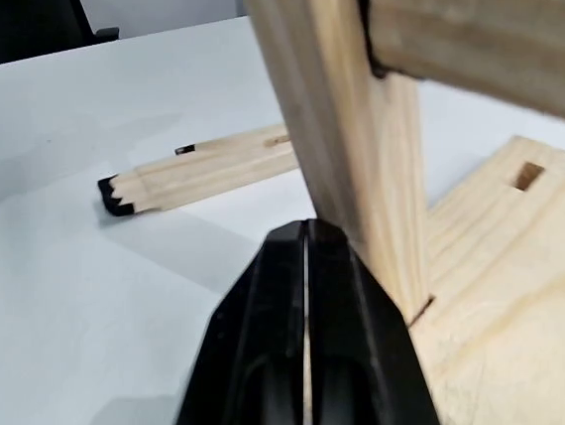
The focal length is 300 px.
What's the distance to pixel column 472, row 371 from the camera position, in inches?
I'd say 4.2 in.
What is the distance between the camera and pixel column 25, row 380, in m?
Roughly 0.134 m from the viewpoint.
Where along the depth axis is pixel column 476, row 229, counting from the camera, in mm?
Maybe 158 mm.
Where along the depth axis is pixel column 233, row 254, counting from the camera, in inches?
About 7.1 in from the camera.
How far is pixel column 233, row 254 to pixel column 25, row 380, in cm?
Around 10.8 cm.
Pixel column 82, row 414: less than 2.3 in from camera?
No
